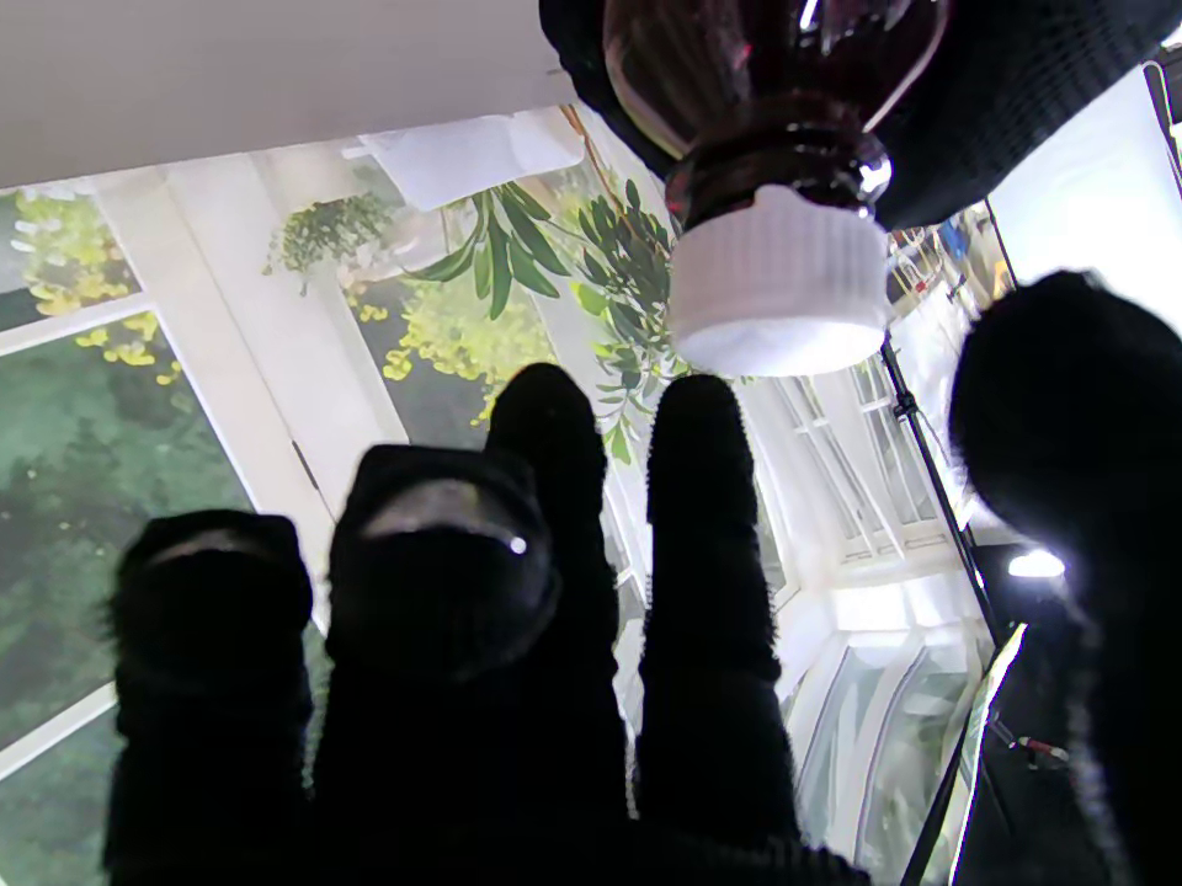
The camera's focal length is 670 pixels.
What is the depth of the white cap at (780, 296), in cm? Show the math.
Physical size ≈ 2.6 cm
Edges: (780, 186), (780, 374)
Size in the image = 374 − 186 = 188 px
Distance from the camera = focal length × physical size / size in the image = 670 × 2.6 / 188 = 9.3 cm
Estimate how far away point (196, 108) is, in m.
0.396
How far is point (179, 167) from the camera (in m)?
0.458
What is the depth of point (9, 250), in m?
0.391
